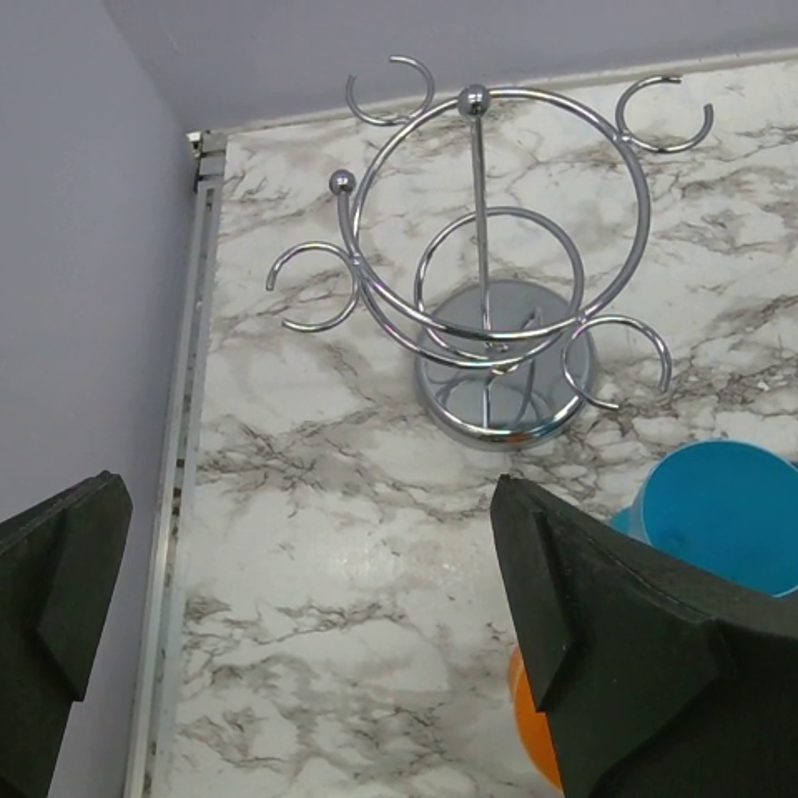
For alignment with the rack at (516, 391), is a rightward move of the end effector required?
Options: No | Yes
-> Yes
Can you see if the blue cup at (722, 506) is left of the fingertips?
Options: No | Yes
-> No
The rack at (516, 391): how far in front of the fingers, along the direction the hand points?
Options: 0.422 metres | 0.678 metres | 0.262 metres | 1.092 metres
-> 0.262 metres
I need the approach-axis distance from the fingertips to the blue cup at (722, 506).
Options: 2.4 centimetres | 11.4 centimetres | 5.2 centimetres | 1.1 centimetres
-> 11.4 centimetres
